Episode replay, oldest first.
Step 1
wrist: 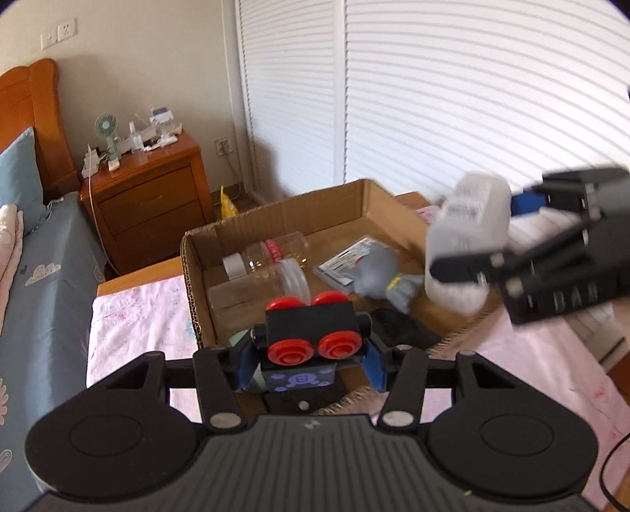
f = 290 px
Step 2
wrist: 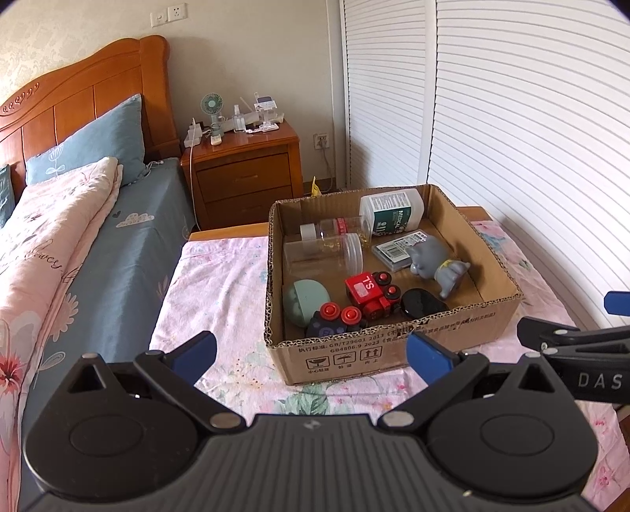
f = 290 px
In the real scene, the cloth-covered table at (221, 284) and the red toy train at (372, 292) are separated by 21.1 centimeters, point to point.
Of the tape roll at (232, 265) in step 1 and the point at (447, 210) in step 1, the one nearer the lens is the point at (447, 210) in step 1.
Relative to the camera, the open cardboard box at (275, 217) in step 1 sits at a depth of 35.3 centimeters.
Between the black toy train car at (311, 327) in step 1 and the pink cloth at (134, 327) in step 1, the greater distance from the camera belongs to the pink cloth.
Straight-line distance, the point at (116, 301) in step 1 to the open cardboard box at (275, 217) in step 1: 24.0 centimeters.
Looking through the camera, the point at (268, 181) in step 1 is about 138.9 centimeters away.
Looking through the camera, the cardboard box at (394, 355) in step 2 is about 25.6 centimeters away.
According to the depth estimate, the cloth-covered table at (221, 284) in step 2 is 39.4 centimeters from the camera.
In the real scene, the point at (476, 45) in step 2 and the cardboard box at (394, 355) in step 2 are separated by 64.2 centimeters, point to point.
